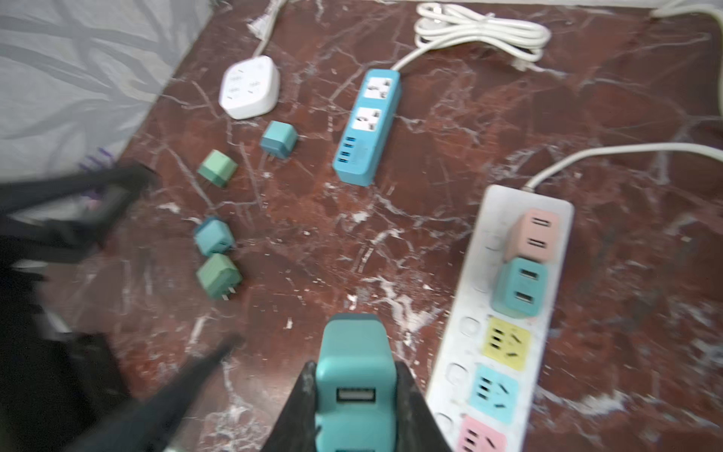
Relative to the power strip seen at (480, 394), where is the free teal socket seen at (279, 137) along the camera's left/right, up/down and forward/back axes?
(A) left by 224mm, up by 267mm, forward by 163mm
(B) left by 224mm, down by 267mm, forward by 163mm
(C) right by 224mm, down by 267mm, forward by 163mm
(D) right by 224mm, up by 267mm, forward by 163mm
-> A
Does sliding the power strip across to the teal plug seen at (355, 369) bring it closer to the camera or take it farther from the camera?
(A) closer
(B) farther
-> A
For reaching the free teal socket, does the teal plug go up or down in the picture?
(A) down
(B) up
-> B
